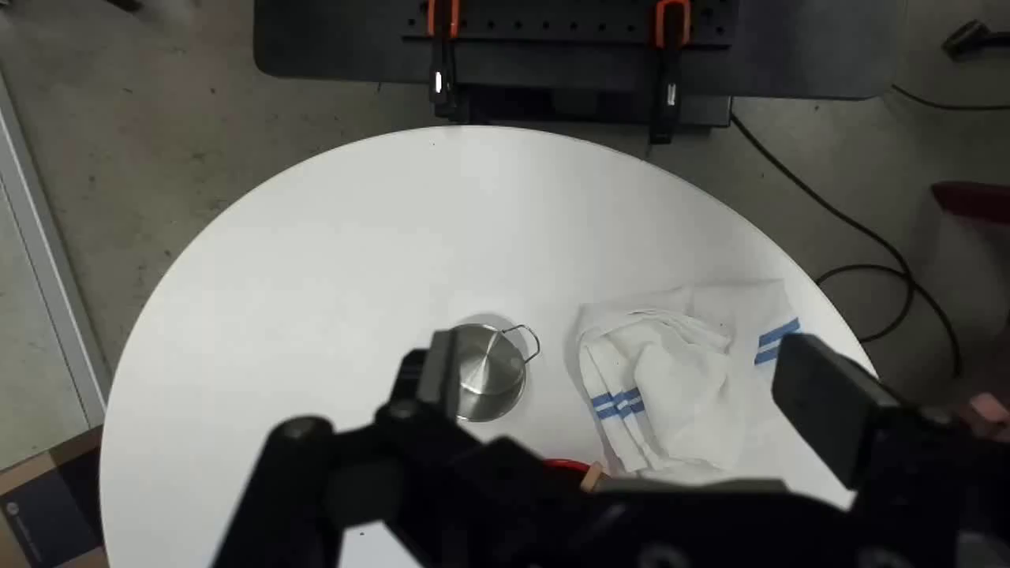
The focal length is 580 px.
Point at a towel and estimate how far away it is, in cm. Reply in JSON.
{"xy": [678, 345], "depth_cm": 53.2}
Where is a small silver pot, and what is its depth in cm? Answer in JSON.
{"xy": [492, 364], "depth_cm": 58.9}
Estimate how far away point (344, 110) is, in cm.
138.1
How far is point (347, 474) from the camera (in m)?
0.105
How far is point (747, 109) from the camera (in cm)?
120.9
